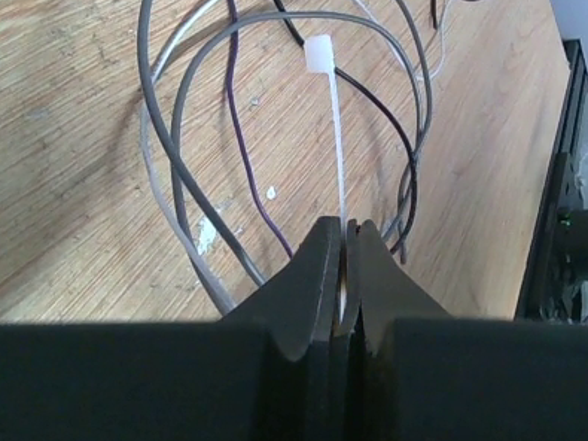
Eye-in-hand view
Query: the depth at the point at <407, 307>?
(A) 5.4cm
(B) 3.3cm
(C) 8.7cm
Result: C
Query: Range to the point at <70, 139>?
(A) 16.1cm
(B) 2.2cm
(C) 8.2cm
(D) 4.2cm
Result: A
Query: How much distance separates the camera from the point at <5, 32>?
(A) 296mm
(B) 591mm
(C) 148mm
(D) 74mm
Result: C
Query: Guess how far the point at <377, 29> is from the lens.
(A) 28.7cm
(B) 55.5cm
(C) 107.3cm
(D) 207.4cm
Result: A
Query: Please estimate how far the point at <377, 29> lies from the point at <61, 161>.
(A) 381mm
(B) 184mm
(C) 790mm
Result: B
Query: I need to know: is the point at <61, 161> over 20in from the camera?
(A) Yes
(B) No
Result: B
